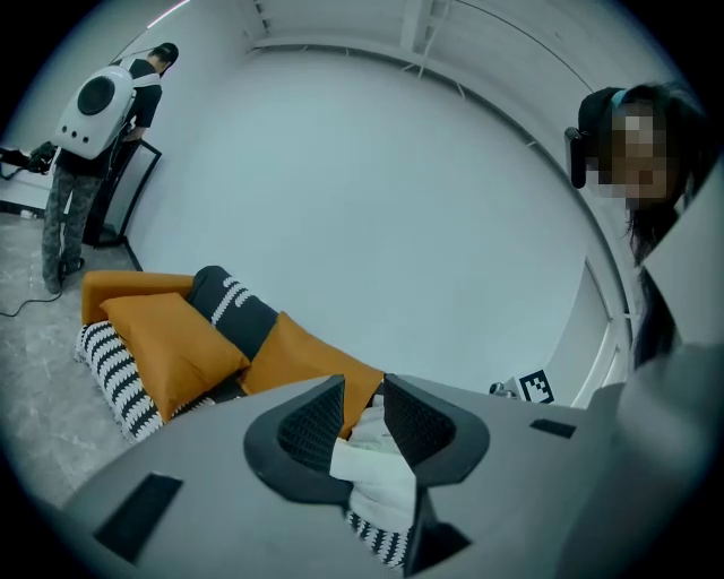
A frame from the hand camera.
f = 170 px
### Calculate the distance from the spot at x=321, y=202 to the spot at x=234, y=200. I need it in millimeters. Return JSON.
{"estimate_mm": 552}

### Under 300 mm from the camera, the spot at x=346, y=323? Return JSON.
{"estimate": false}

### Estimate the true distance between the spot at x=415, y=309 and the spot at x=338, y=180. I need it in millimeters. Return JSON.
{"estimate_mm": 770}

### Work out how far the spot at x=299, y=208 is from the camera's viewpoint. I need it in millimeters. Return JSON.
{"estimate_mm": 803}

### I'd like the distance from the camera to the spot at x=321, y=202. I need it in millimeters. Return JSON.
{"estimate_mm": 801}

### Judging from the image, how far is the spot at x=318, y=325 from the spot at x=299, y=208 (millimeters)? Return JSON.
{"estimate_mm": 605}

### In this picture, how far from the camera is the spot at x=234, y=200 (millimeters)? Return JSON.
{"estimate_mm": 801}

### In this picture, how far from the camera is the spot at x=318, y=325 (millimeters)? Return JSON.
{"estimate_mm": 807}

